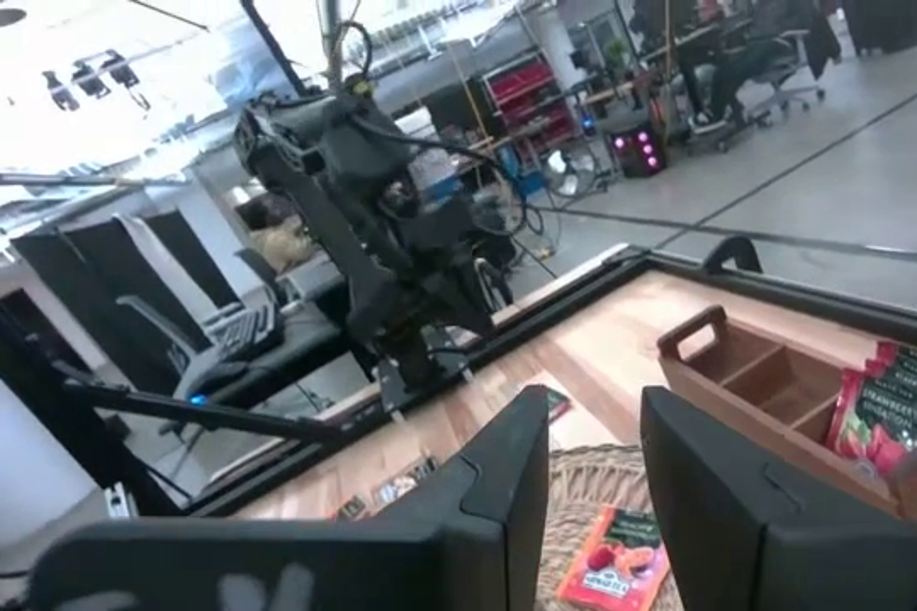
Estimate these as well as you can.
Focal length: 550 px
Is the wooden tray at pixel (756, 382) beyond where the jaws end up after a 20 cm advance along their pointing direction? Write 1 for yes and 0 for no. 1
Is the wooden tray right of the gripper or left of it? Right
